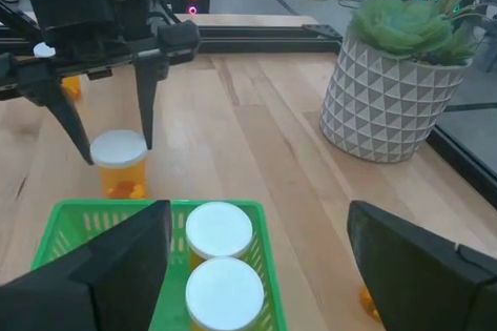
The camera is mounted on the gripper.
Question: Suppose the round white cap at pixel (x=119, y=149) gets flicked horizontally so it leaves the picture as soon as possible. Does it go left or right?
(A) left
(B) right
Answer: (A) left

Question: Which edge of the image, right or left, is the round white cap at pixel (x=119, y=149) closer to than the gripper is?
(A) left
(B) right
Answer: (A) left

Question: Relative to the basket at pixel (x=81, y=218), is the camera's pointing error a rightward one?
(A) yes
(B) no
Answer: (A) yes

